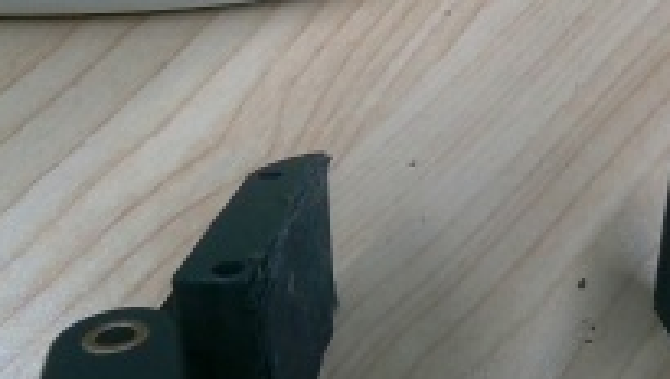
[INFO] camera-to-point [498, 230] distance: 11 cm
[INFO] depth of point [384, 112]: 12 cm
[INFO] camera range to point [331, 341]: 10 cm
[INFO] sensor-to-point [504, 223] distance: 11 cm
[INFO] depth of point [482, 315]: 10 cm
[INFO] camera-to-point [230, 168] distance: 12 cm
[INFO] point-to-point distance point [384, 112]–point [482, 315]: 4 cm
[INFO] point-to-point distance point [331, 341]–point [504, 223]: 3 cm
